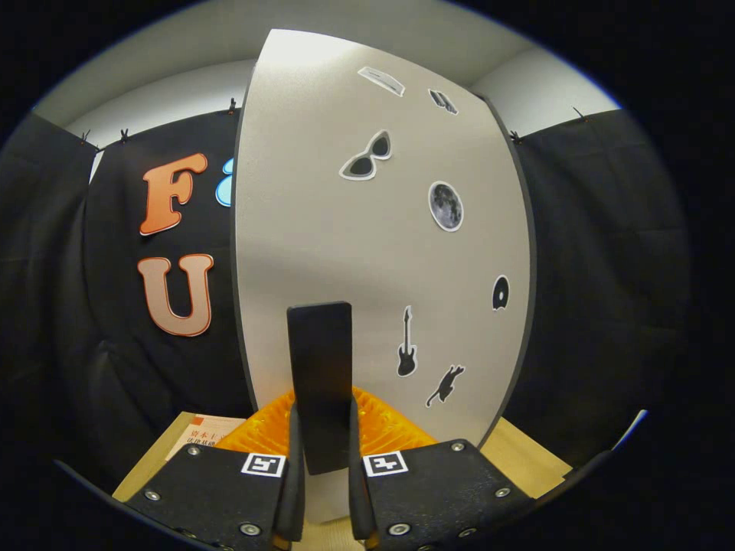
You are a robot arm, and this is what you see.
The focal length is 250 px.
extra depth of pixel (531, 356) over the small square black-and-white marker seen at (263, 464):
87.0 centimeters
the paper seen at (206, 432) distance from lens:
37.4 centimeters
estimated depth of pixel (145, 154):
53.7 centimeters
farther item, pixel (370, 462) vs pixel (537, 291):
pixel (537, 291)
